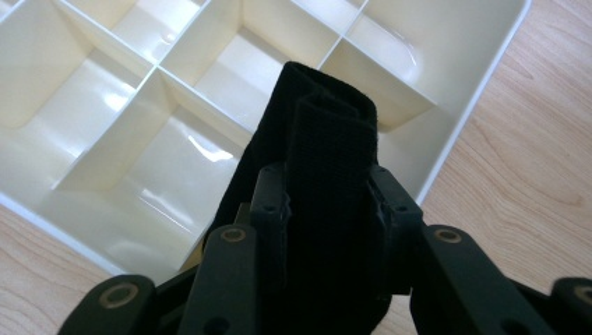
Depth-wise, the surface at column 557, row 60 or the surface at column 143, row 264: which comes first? In the comparison between the surface at column 557, row 60 and the surface at column 143, row 264, the closer to the camera is the surface at column 143, row 264.
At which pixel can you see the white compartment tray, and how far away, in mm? column 474, row 98, 118 mm
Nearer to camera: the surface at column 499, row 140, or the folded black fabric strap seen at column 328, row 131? Of the folded black fabric strap seen at column 328, row 131 and the surface at column 499, row 140, the one nearer the lens is the folded black fabric strap seen at column 328, row 131.
